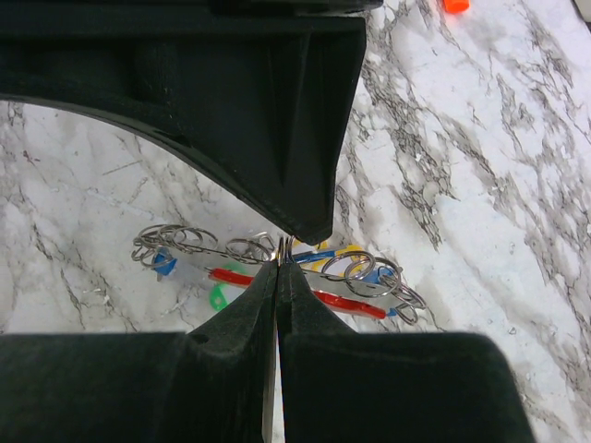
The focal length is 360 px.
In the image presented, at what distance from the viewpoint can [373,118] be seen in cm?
35.4

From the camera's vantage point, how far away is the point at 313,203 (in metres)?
0.136

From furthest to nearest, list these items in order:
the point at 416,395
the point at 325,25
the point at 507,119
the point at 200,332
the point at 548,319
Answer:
1. the point at 507,119
2. the point at 548,319
3. the point at 325,25
4. the point at 200,332
5. the point at 416,395

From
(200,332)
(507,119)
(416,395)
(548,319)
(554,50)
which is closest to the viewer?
(416,395)

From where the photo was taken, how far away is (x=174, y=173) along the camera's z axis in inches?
11.88

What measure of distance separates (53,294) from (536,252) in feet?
1.408

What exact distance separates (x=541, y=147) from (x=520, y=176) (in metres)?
0.050

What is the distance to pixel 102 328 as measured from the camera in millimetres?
267

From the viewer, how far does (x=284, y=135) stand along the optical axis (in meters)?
0.115

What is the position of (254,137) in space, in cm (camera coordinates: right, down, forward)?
(-1.3, -2.6, 11.1)

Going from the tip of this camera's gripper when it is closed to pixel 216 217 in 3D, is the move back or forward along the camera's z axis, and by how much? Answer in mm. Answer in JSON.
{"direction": "forward", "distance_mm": 152}

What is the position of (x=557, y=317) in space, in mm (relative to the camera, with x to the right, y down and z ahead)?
(252, 92, 348)

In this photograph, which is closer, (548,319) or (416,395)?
(416,395)

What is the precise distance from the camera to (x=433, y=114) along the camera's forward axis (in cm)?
37.0

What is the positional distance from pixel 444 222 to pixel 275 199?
0.876 feet

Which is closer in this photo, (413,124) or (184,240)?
(184,240)

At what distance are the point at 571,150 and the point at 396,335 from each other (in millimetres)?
477

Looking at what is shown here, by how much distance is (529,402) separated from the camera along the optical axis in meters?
0.323

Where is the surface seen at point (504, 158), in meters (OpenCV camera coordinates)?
(0.217, -0.068, 0.377)

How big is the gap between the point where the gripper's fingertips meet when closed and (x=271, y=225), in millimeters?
161

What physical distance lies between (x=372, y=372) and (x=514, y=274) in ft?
1.241

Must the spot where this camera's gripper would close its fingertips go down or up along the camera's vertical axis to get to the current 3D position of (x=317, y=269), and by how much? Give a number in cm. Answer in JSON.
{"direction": "down", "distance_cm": 2.2}

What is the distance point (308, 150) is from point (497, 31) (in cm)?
41.4

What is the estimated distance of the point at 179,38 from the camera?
0.078 meters

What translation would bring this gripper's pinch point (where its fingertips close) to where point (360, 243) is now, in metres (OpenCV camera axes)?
(0.063, -0.001, 0.173)

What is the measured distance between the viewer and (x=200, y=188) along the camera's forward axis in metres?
0.304

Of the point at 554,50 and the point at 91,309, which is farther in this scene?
the point at 554,50
